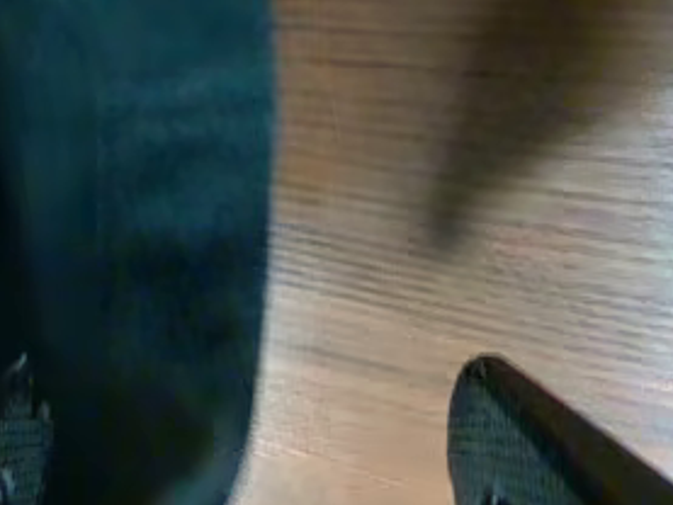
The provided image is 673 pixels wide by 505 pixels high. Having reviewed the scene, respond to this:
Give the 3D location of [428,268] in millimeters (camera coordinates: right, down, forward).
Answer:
(12, 2, 110)

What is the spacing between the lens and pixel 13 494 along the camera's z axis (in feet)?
0.280

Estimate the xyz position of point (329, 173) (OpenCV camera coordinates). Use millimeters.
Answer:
(-1, -10, 103)

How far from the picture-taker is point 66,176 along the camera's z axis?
0.361 feet

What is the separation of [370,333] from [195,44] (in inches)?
2.15

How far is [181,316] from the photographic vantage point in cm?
12.8

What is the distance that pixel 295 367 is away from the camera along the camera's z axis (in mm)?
140

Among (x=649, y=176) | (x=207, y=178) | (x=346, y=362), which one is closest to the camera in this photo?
(x=649, y=176)

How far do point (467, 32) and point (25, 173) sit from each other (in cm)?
6.8

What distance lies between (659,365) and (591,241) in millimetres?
23

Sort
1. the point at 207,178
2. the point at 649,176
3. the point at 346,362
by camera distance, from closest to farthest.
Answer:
the point at 649,176
the point at 207,178
the point at 346,362

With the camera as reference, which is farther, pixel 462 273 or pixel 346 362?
pixel 346 362

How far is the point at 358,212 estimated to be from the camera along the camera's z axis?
106mm

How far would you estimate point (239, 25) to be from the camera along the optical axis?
0.293 ft

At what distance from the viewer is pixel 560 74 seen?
81 mm

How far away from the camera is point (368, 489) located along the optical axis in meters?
0.164

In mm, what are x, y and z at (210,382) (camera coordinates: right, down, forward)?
(-23, 23, 140)

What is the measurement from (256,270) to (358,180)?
0.028 meters

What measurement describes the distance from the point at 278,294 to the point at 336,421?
0.112 feet

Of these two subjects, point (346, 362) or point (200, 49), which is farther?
point (346, 362)

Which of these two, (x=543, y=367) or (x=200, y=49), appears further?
(x=543, y=367)

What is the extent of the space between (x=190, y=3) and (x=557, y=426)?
5.9cm

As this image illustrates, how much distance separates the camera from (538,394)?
0.083 m
